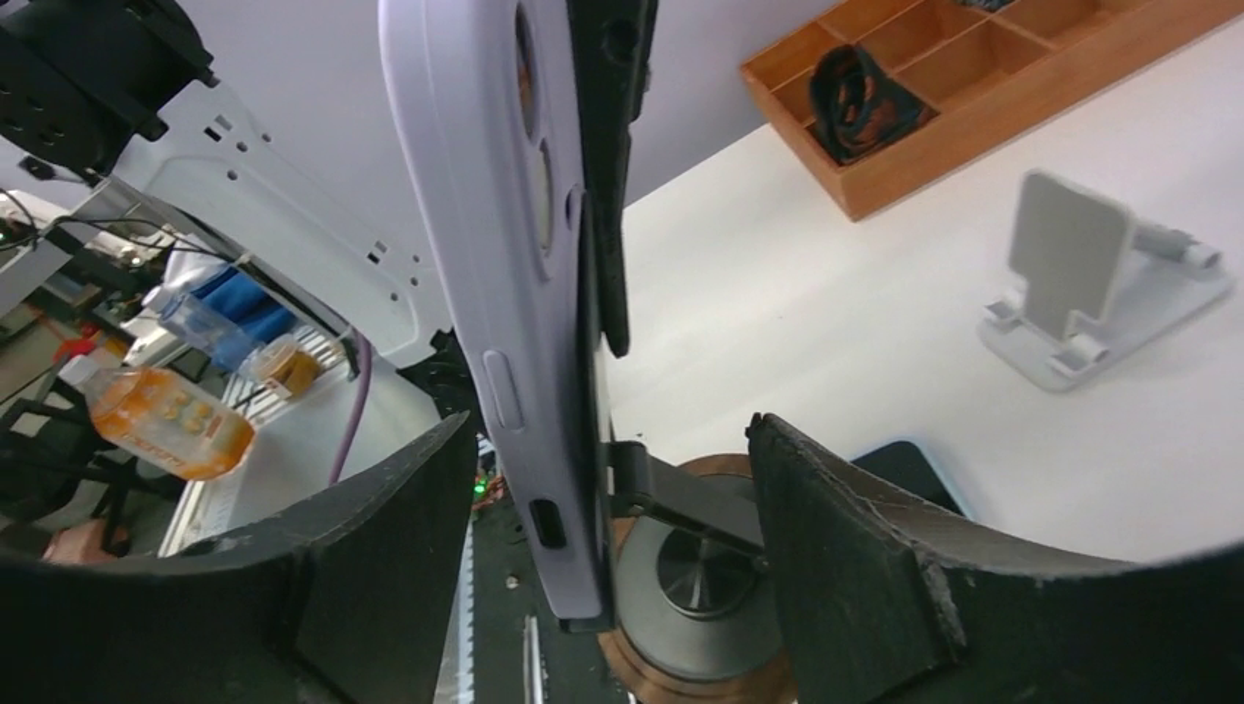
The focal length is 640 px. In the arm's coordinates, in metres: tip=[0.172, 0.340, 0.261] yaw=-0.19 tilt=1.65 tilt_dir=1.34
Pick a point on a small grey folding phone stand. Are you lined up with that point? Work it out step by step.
Small grey folding phone stand: at (1108, 289)
Going straight down, the gripper lands at: (674, 496)
Gap right in the image ≈ 0.175 m
Gap up in the image ≈ 0.145 m
Image right, in the arm's axes = (cos(yaw), sin(yaw)) = (cos(-0.19), sin(-0.19)) = (0.982, -0.189)
Image up, in the arm's axes = (-sin(yaw), cos(yaw)) = (0.189, 0.982)
Move = gap right · image right + gap up · image up = 0.175 · (0.982, -0.189) + 0.145 · (0.189, 0.982) = (0.199, 0.109) m
Target = tip + move = (0.172, 0.340) + (0.199, 0.109) = (0.371, 0.449) m
Distance to move = √(0.199² + 0.109²) = 0.227 m
Lined up (within 0.02 m)? 0.227 ≥ 0.02, so no
